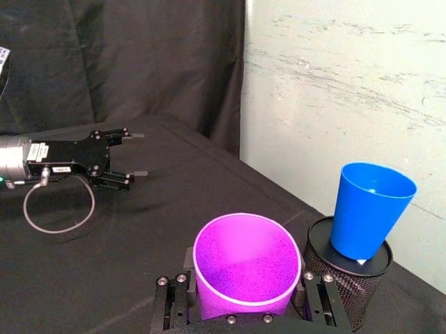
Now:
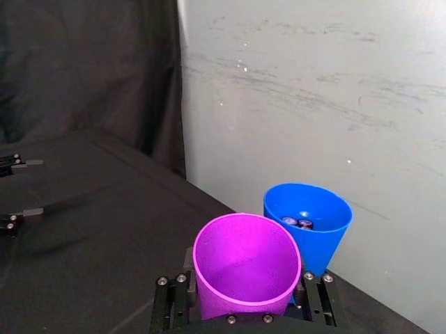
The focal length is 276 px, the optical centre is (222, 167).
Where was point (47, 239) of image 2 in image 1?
[138, 201]
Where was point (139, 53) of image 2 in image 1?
[207, 48]
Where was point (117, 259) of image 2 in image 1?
[195, 222]
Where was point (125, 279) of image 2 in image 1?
hidden
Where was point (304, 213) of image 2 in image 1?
[368, 189]
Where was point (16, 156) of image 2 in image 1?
[125, 129]
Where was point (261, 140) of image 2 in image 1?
[317, 135]
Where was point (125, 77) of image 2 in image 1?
[193, 70]
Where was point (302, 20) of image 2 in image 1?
[370, 21]
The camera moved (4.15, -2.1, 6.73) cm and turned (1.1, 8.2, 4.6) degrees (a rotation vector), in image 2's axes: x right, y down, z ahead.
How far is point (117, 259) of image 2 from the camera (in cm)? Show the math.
Same point in image 1: (195, 222)
Lens distortion: small
With the camera's turn undone = (195, 222) rotated by (-1.1, -8.2, -4.6) degrees = (159, 233)
Disparity in x = 159 − 117 = 42 px
Pixels from centre = 159 − 222 = -63 px
Depth = (focal length × move right − pixels from centre × move ahead) / disparity = (276 × 4.15 − (-63) × 6.73) / 42 = (1145.4 − (-423.99)) / 42 = 1569.39 / 42 = 37.4 cm
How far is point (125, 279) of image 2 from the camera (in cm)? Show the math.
Same point in image 1: hidden, so can't triangulate
Estimated depth ≈ 34.3 cm
